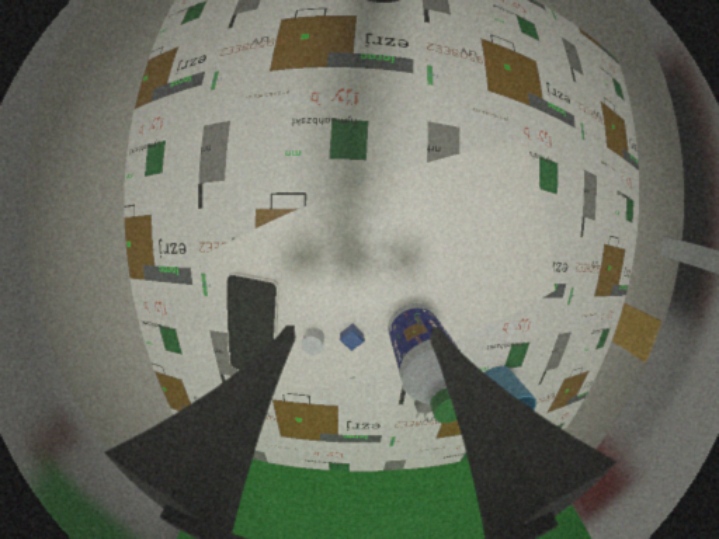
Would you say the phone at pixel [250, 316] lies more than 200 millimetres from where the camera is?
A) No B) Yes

B)

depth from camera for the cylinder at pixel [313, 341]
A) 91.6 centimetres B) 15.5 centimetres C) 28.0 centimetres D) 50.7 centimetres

C)

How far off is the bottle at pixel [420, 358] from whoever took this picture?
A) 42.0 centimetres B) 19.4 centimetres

B)

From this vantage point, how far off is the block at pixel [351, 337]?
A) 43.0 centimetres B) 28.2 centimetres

B)

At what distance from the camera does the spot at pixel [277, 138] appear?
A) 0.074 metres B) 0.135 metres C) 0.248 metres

C)

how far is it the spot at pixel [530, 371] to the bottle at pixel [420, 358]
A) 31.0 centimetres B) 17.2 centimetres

A)

